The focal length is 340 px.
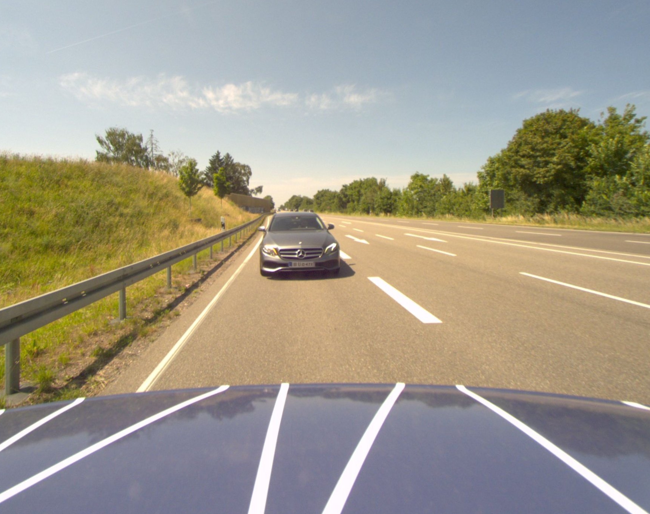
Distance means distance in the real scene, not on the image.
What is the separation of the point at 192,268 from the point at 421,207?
46016 millimetres

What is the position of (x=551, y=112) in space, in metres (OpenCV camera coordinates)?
(18.46, -12.05, 29.23)

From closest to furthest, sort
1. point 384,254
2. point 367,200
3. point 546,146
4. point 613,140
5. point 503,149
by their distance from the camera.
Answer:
point 384,254 → point 613,140 → point 546,146 → point 503,149 → point 367,200

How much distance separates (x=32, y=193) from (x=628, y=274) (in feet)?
81.8

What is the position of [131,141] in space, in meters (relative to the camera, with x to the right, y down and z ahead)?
(-36.98, -21.75, 58.60)

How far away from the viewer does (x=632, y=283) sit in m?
7.96

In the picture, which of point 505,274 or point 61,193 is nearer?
point 505,274

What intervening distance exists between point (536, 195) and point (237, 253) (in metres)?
27.2

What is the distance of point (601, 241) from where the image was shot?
15600 millimetres

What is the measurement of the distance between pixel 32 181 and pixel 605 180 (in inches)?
1458

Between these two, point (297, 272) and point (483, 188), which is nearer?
point (297, 272)

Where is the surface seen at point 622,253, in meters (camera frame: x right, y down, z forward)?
(9.52, -0.25, 12.41)

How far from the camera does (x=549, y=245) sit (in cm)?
1467

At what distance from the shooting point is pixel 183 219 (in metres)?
26.0

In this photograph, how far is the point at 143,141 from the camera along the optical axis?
61985 millimetres

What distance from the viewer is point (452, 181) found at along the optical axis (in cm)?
5108

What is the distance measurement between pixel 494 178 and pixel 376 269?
32.6 m

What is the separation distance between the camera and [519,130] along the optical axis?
99.3ft

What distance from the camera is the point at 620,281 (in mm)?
8023

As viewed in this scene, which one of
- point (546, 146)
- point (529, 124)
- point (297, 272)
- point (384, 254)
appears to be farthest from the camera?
point (529, 124)

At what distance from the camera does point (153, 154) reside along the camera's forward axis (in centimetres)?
6589

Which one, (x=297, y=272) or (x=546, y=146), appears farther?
(x=546, y=146)

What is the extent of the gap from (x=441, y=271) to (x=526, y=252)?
5216 mm
